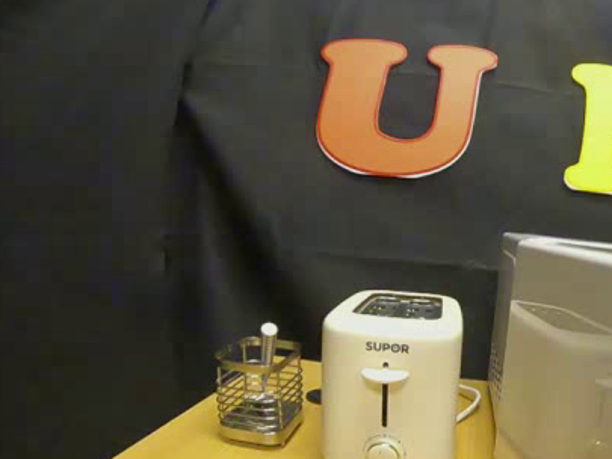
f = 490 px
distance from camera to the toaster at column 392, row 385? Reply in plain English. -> From where the picture was taken, the toaster at column 392, row 385 is about 35.9 centimeters away.
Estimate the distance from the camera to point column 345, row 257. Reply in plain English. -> The distance between the camera and point column 345, row 257 comes out to 80.5 centimeters.
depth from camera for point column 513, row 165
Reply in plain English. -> Along the camera's viewing axis, point column 513, row 165 is 75.7 centimeters out.
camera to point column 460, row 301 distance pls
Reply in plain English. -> The depth of point column 460, row 301 is 74.9 centimeters.
